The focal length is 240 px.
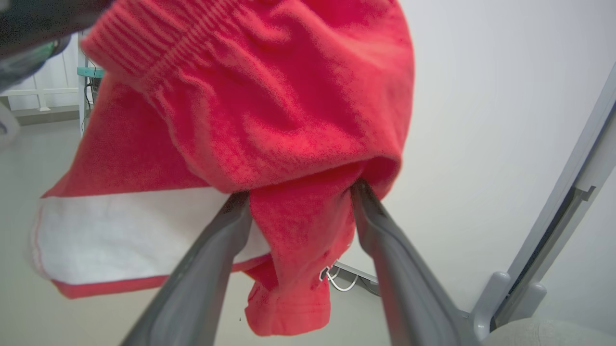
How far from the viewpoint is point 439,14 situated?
0.474m

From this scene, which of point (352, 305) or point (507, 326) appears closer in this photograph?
point (507, 326)

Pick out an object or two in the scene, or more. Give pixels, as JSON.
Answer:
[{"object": "white-trimmed leg", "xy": [135, 235]}]

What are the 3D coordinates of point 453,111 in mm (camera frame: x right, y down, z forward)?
(330, -134, 516)

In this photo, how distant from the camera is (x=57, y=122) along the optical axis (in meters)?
1.929

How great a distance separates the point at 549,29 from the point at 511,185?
0.316m

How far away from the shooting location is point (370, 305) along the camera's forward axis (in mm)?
724

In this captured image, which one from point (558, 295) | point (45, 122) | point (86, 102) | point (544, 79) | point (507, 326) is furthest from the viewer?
point (45, 122)

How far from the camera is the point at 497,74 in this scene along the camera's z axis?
463 mm

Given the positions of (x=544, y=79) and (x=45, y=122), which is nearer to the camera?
(x=544, y=79)

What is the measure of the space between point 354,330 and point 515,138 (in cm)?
62.0

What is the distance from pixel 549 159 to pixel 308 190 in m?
0.629

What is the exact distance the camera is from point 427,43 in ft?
1.634

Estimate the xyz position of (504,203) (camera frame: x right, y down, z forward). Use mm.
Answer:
(460, 74, 526)

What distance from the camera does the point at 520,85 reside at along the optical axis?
45.2 centimetres

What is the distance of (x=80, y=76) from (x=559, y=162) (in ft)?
7.217

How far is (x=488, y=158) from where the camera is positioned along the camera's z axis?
0.513m

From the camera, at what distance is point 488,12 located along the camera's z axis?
0.439 metres
